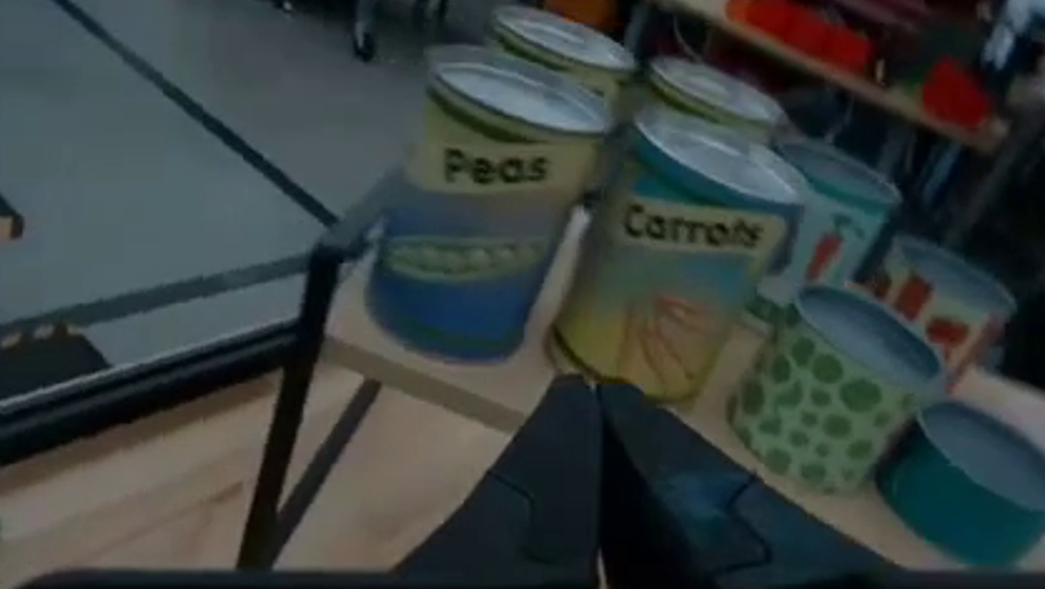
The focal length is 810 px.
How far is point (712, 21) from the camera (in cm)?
335.4
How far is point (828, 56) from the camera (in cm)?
322.7
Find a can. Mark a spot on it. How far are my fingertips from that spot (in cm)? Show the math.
Where the fingertips would meet: at (604, 422), depth ≈ 11.0 cm
Can: at (514, 124), depth ≈ 26.0 cm
Ahead = object depth − fingertip depth = 26.0 − 11.0 = 15.0 cm
Right of the fingertips ≈ -1.5 cm
Down from the fingertips ≈ -6.9 cm
Distance = √(ahead² + right² + down²) = √(15.0² + (-1.5)² + (-6.9)²) = 16.6 cm
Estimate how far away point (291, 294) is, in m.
2.009
